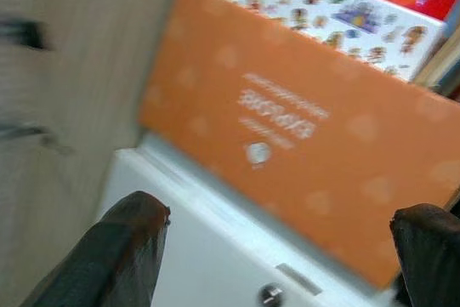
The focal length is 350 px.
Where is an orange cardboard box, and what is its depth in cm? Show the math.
Location: (335, 144)
Endpoints: (271, 211), (343, 54)
Size in the image = √((343 - 271)² + (211 - 54)²) = 173 px
Physical size ≈ 17.2 cm
Distance from the camera = focal length · physical size / size in the image = 350 · 17.2 / 173 = 34.8 cm
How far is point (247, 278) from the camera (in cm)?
37.5
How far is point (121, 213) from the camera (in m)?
0.080
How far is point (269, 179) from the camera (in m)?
0.371
